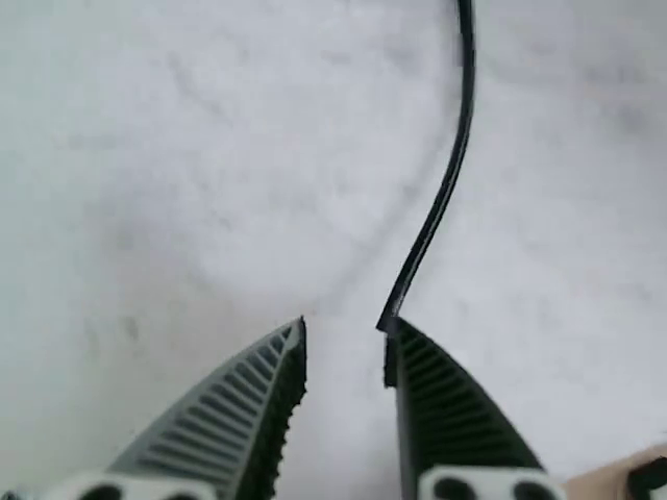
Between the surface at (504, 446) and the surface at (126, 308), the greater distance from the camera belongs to the surface at (126, 308).
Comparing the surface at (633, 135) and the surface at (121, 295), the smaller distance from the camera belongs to the surface at (633, 135).
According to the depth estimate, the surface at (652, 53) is 5 inches from the camera.
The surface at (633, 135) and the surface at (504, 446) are 4 inches apart.
